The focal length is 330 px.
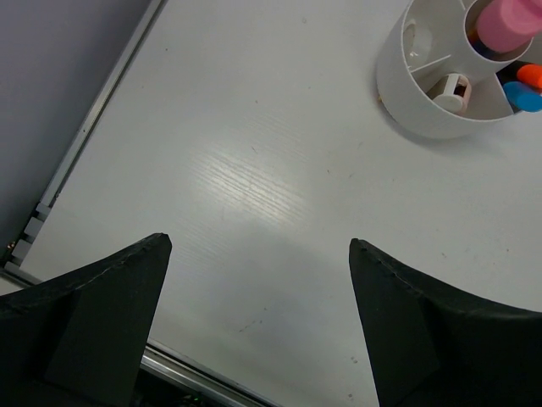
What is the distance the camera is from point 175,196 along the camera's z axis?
38.3cm

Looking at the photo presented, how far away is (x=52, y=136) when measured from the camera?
0.381 meters

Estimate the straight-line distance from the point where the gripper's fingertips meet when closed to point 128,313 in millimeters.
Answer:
60

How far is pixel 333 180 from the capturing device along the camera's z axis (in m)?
0.388

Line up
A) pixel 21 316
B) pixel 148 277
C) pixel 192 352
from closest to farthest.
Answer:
pixel 21 316, pixel 148 277, pixel 192 352

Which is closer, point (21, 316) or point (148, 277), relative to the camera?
point (21, 316)

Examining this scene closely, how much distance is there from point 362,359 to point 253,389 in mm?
128

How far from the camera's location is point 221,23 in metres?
0.393

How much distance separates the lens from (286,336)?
1.243 ft

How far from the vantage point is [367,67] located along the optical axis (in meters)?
0.396

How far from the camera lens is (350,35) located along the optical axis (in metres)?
0.397

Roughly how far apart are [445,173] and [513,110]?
10.6 centimetres

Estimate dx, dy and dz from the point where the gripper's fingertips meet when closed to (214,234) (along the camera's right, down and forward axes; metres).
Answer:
(-0.058, 0.015, 0.232)

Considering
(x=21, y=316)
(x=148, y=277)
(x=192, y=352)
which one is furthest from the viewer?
(x=192, y=352)

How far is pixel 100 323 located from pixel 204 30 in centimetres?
38.6

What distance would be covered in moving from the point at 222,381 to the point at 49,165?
32.2 cm

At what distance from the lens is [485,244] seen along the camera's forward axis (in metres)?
0.390

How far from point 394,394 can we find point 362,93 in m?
0.361

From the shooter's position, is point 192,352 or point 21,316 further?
point 192,352

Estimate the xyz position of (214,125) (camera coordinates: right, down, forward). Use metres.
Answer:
(-0.066, -0.095, 0.388)

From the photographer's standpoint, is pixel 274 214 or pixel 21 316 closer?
pixel 21 316

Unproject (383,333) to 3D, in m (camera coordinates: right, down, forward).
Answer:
(0.035, 0.040, 0.103)

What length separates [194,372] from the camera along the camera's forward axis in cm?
37.6

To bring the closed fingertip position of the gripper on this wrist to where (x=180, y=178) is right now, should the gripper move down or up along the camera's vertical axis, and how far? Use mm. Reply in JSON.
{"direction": "up", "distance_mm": 49}

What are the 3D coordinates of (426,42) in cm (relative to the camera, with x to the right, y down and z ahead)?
(15.2, -16.0, 32.2)

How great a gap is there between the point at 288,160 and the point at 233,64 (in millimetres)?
132

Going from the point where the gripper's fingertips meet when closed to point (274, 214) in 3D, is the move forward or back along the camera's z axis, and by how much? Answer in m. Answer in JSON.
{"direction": "forward", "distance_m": 0.235}
